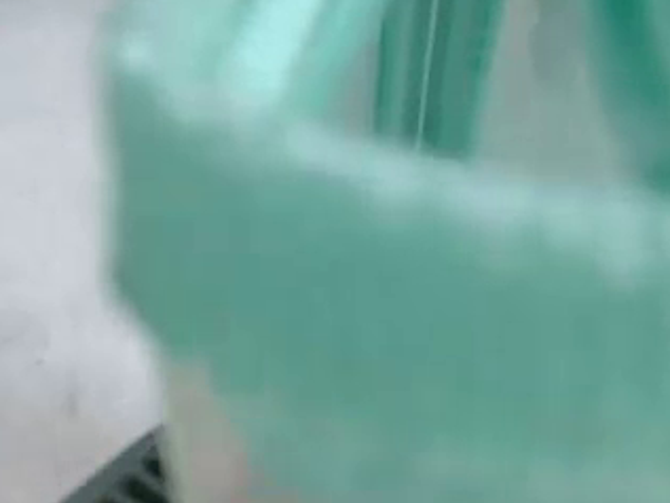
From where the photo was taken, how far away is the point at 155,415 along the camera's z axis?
0.28 m

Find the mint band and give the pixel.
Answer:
[537,309]

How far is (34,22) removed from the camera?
40.6 cm

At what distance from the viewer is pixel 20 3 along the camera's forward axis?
0.41m

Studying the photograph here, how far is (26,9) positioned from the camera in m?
0.41

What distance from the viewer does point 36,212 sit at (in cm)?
33.2

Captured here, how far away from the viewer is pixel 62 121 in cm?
36.3

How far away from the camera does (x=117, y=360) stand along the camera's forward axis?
0.29 meters
